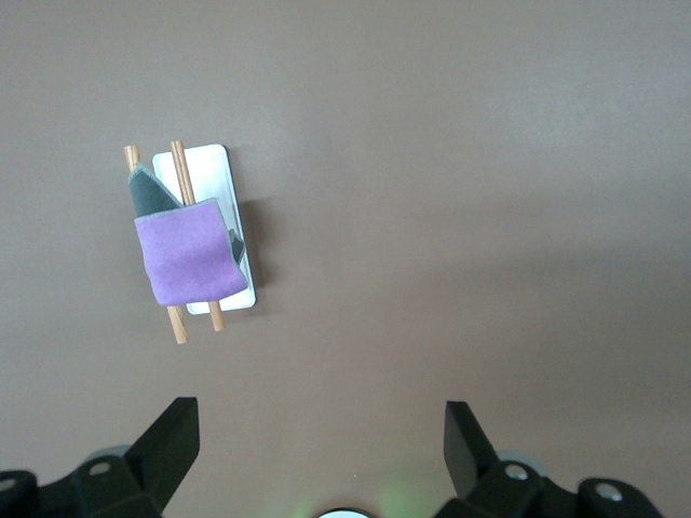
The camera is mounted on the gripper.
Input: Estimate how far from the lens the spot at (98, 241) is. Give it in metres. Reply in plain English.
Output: Looking through the camera, the spot at (98, 241) is about 0.629 m away.
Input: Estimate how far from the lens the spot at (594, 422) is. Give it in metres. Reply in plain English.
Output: Looking through the camera, the spot at (594, 422) is about 0.652 m away.
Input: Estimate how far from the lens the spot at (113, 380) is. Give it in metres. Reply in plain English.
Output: Looking through the camera, the spot at (113, 380) is about 0.676 m away.
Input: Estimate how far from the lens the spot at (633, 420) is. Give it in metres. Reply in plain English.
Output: Looking through the camera, the spot at (633, 420) is about 0.649 m away.
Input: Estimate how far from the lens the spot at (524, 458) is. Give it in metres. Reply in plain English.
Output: Looking through the camera, the spot at (524, 458) is about 0.671 m away.
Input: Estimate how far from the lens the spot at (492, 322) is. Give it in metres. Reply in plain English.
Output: Looking through the camera, the spot at (492, 322) is about 0.626 m away.
